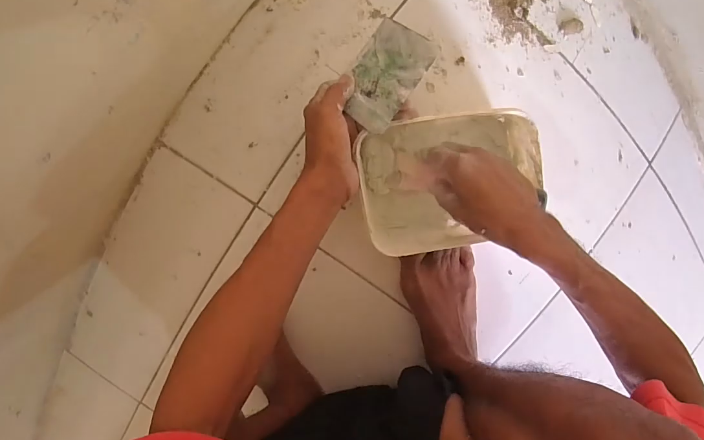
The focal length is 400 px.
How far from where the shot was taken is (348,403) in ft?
1.440

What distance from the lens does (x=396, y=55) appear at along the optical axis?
359 millimetres

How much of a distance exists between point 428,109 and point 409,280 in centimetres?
20.9

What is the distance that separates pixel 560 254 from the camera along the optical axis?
29.8 cm

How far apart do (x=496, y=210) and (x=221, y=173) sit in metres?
0.324

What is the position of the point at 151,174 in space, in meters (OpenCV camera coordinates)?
(-0.257, -0.068, 0.472)

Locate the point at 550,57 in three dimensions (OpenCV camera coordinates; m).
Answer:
(0.259, -0.221, 0.446)

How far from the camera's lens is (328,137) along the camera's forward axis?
0.353 meters

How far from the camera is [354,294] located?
0.519m

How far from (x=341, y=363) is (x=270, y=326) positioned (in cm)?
26.1

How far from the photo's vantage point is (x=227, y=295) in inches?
11.41

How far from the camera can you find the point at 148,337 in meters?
0.523

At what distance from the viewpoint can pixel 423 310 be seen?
0.471 m

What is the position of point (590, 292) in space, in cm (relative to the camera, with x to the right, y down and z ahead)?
(19.8, 5.0, 28.3)

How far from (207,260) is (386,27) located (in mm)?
360

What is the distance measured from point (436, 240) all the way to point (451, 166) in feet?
0.367

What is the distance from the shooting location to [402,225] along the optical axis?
0.481 metres

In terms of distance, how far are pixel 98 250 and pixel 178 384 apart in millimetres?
341
